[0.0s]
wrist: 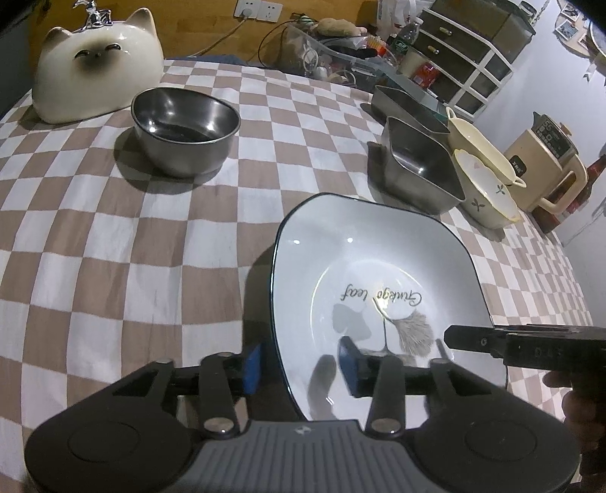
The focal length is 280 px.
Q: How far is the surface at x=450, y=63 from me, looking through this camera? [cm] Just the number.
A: 61.4
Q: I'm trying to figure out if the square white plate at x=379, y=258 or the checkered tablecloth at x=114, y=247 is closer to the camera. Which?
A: checkered tablecloth
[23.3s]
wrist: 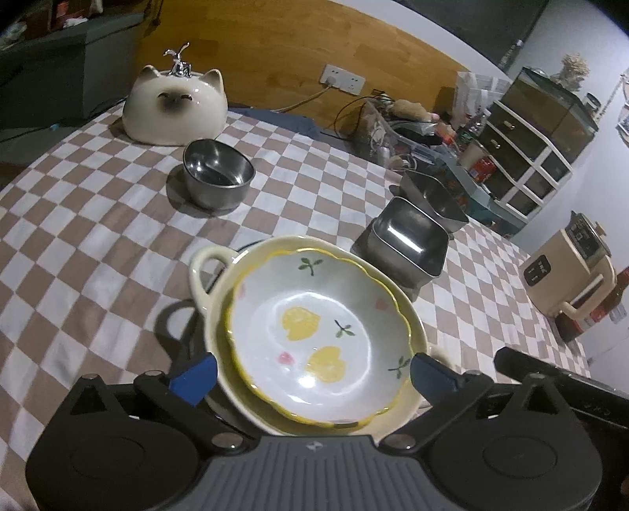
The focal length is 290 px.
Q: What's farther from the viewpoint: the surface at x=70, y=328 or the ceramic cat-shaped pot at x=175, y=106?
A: ceramic cat-shaped pot at x=175, y=106
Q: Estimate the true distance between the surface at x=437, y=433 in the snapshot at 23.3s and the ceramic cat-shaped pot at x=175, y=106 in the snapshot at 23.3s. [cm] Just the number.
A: 45.8
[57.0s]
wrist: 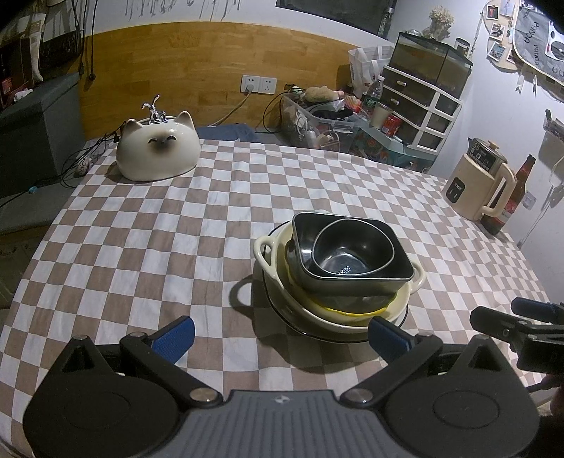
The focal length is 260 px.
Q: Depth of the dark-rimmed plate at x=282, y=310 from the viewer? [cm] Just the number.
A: 28.0
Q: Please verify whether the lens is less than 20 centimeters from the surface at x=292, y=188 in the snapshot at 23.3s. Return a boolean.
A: false
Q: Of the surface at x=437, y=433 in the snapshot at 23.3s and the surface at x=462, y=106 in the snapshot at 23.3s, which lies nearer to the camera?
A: surface at x=437, y=433 in the snapshot at 23.3s
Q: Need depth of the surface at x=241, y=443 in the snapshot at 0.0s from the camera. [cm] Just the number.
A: 5.4
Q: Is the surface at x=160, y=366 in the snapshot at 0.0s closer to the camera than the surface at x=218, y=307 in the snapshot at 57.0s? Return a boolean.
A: true
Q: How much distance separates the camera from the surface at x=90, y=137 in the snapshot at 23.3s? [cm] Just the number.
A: 32.6
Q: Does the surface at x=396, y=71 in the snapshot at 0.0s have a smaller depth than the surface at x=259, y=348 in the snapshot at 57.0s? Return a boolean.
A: false
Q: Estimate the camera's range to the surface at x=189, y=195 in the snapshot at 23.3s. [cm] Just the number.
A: 31.5
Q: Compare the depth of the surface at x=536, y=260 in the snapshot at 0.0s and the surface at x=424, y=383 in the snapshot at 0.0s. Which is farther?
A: surface at x=536, y=260 in the snapshot at 0.0s
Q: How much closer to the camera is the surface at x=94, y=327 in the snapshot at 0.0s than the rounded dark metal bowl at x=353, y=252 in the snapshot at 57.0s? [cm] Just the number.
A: 18.3
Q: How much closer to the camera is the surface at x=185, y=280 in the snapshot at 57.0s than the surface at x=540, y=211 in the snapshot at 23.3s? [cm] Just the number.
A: 47.9
